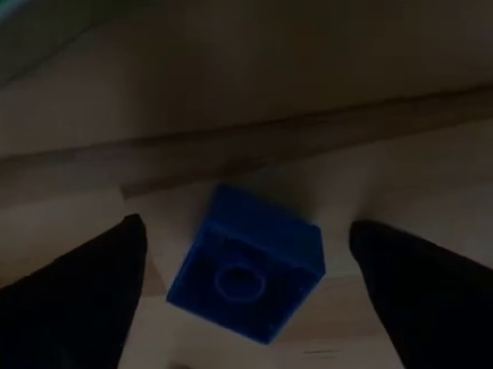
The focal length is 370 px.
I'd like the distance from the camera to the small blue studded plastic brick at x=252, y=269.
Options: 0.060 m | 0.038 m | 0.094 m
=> 0.094 m
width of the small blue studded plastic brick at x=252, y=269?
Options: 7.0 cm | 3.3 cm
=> 3.3 cm
